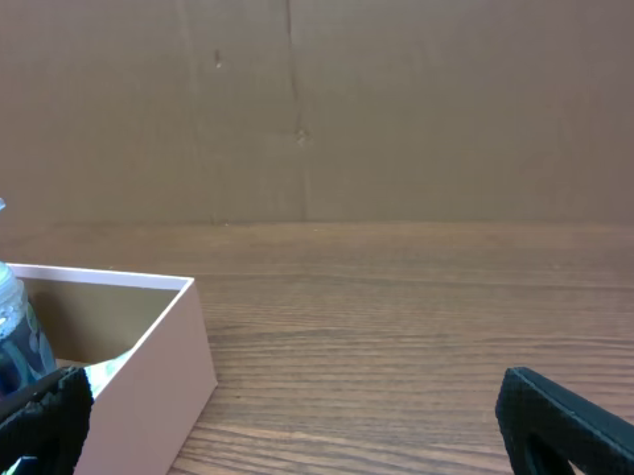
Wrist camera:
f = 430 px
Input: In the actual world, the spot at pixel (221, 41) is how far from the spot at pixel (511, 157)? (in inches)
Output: 16
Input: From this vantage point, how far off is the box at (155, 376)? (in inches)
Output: 10
